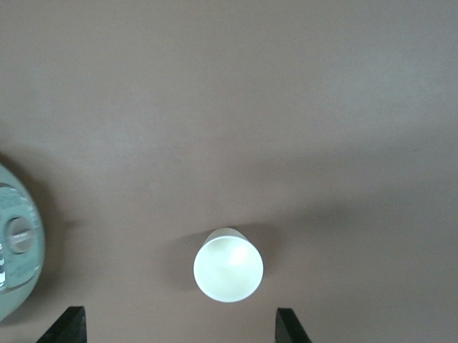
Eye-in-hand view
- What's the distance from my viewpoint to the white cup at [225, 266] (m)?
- About 0.359 meters
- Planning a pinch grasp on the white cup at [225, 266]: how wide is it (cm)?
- About 7.6 centimeters
